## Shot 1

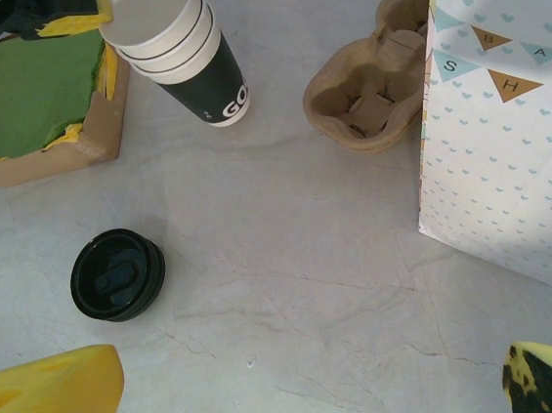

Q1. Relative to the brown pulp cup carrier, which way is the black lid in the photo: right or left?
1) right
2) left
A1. 2

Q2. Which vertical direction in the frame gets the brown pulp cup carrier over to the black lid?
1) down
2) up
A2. 1

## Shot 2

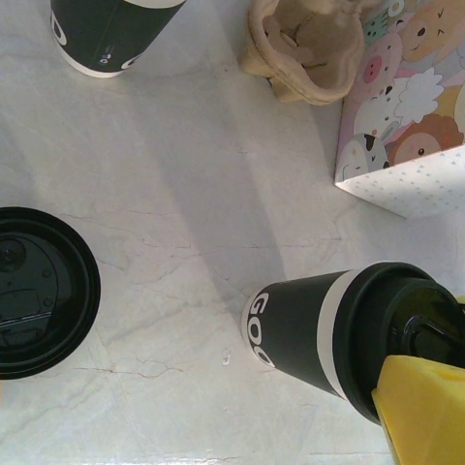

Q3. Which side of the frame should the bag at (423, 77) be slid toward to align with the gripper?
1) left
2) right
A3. 1

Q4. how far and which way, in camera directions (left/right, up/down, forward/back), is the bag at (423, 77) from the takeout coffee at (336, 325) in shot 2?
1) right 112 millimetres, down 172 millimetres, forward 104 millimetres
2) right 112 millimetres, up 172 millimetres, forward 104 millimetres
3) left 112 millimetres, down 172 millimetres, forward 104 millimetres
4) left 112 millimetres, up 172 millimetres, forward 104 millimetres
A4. 2

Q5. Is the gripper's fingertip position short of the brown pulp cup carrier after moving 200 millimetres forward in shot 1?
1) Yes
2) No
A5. 1

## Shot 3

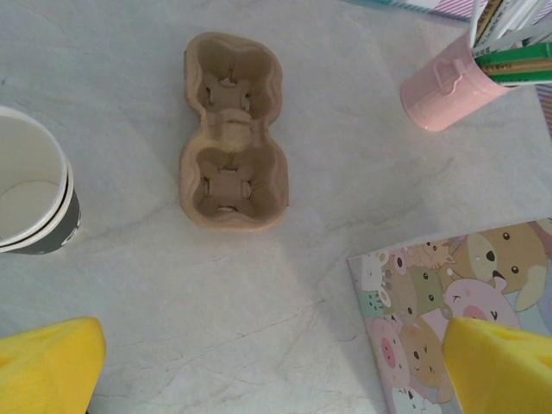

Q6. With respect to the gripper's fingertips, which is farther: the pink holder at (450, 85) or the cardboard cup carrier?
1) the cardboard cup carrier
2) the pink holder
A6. 2

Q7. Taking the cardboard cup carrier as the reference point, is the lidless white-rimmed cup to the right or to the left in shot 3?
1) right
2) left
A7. 2

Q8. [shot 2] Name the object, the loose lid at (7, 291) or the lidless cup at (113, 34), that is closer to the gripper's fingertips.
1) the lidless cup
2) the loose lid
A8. 2

